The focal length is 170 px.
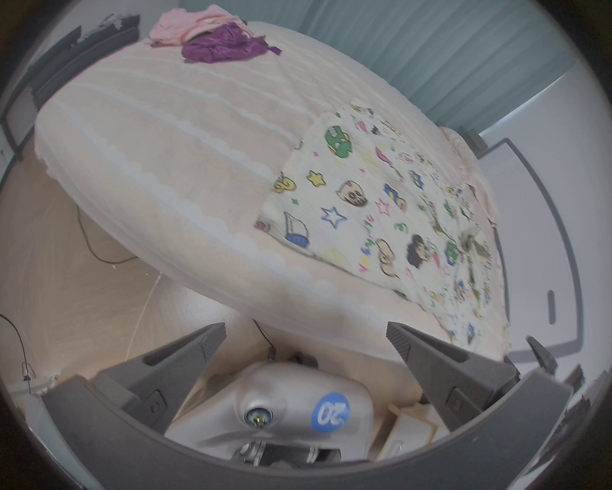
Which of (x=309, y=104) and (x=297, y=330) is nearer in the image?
(x=297, y=330)

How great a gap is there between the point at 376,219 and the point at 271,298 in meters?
0.158

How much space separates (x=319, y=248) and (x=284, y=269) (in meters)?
0.040

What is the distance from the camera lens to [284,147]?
18.6 centimetres

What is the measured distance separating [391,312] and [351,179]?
179 millimetres

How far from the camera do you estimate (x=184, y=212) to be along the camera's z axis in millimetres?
126

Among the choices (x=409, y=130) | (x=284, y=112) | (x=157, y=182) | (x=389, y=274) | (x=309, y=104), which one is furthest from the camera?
(x=409, y=130)

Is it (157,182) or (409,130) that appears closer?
(157,182)

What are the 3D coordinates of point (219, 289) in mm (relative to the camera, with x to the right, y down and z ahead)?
(-72, 37, 126)

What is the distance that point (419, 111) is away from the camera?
2.604 ft

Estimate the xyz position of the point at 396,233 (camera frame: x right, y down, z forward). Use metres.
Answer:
(0.127, -0.015, 0.212)

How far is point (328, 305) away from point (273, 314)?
0.054 m

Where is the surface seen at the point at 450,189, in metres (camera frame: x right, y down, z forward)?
(0.444, -0.167, 0.387)

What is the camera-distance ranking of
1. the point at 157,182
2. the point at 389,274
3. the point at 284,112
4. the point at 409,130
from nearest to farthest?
the point at 157,182 → the point at 389,274 → the point at 284,112 → the point at 409,130

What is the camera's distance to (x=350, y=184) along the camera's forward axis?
0.207 meters

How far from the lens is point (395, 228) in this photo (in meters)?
0.213

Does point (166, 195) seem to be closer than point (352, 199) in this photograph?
Yes

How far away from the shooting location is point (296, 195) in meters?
0.169

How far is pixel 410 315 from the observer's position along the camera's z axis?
18.5 cm

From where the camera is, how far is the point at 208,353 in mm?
72

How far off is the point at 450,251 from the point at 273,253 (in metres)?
0.349

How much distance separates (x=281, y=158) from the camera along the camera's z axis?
0.585 feet

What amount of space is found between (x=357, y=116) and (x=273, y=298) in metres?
0.379
